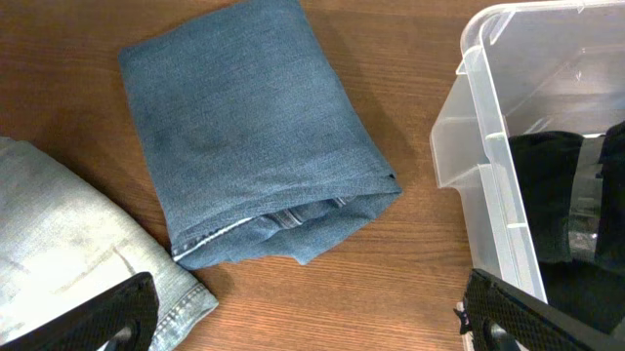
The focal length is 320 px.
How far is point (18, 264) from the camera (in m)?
0.260
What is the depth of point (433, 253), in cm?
28.9
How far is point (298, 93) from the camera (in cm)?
28.4
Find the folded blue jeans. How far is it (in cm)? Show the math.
Pixel: (244, 127)
Edges: (151, 176), (351, 104)
Size in the image = sqrt((351 - 151)^2 + (176 - 104)^2) = 213 px
Actual size: about 18.4 cm
Distance = focal length * actual size / size in the image = 320 * 18.4 / 213 = 27.6 cm
